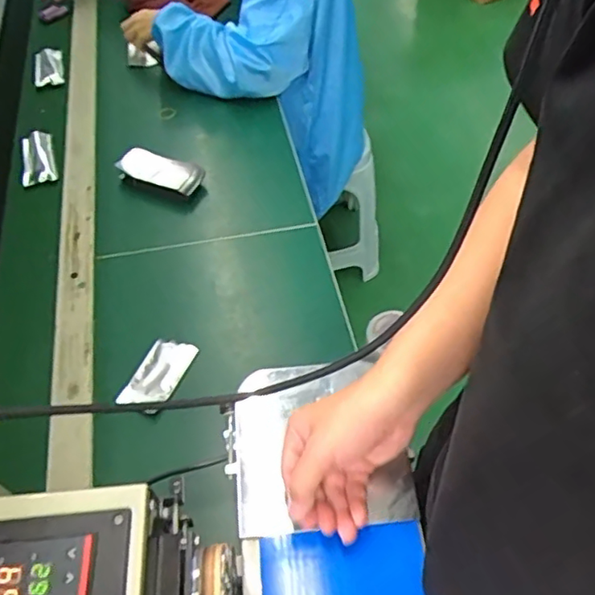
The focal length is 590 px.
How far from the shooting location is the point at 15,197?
938 millimetres

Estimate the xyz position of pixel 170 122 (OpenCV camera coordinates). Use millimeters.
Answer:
(-228, -314, 1055)

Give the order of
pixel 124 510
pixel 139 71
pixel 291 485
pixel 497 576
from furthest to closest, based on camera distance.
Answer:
pixel 139 71 > pixel 291 485 > pixel 124 510 > pixel 497 576

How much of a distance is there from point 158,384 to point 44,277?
1.378ft

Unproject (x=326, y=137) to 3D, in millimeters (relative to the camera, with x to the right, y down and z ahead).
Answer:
(67, -364, 1337)

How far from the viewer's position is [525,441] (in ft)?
0.96

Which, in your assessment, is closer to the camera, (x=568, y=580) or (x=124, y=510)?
(x=568, y=580)

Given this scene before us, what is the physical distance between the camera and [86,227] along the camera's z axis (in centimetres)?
90.6

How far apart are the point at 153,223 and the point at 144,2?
0.68m

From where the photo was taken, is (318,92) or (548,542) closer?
(548,542)

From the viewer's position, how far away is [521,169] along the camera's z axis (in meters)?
0.49

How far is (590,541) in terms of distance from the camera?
0.865ft

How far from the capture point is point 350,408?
45.0 cm

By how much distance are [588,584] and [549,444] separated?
65mm

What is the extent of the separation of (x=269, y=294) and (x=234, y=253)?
9.3 centimetres

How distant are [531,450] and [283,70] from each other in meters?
0.95

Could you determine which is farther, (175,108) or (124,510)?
(175,108)

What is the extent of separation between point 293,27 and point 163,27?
0.777 ft

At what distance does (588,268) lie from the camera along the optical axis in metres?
0.24

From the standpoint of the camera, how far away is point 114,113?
1.13m

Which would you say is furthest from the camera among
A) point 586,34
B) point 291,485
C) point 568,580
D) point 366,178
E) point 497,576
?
point 366,178

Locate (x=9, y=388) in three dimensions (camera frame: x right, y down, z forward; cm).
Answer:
(-50.9, 16.1, 103.5)

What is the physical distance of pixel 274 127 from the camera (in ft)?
3.56
